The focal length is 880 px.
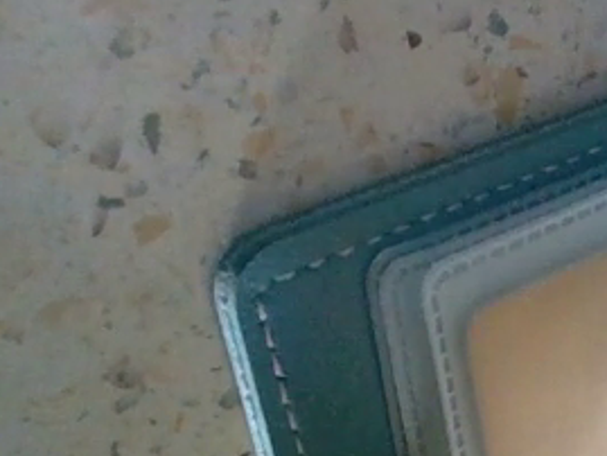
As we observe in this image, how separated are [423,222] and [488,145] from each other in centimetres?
1.3

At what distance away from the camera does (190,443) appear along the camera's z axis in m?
0.079

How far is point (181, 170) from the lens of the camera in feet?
0.238

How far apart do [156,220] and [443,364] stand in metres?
0.030

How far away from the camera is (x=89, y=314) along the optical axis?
0.072 meters

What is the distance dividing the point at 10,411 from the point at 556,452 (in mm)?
54

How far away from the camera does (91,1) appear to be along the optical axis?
2.61 inches

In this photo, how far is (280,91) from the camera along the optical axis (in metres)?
0.075

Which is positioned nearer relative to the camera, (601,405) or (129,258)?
(129,258)

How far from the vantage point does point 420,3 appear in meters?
0.080

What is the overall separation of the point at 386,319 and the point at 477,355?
0.011 metres

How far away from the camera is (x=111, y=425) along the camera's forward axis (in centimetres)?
7.5

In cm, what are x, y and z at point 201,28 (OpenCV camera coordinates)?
(-0.8, -1.6, 7.1)

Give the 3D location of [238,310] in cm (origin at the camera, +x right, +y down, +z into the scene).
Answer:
(-0.5, 0.7, 7.6)

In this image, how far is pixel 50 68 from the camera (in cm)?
6.6

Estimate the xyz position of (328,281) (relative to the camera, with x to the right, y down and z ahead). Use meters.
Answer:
(0.002, 0.005, 0.078)

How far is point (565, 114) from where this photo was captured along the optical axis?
0.091 metres
